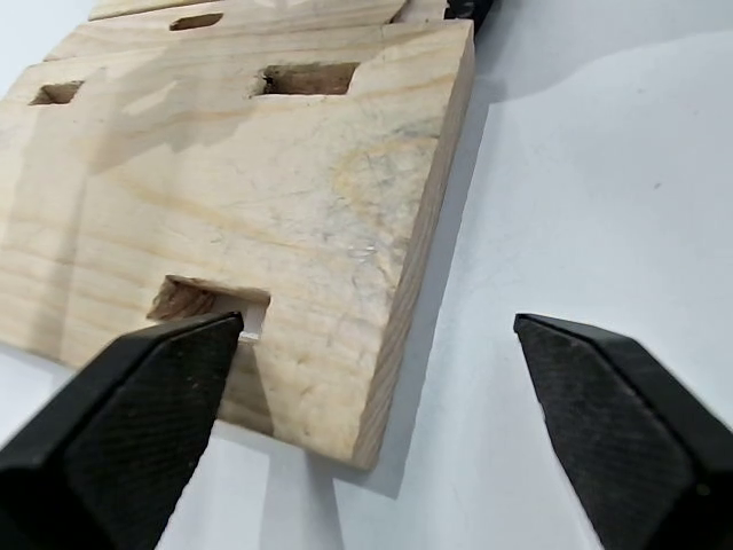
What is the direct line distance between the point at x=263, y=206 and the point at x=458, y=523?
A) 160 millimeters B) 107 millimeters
B

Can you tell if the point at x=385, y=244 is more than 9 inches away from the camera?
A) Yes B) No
B

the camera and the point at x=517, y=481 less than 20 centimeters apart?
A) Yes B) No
A

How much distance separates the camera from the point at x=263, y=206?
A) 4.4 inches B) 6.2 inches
A

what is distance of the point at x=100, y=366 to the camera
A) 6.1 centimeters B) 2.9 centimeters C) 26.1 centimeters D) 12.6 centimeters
A

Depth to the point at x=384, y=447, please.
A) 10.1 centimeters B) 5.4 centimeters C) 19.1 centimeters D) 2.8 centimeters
A

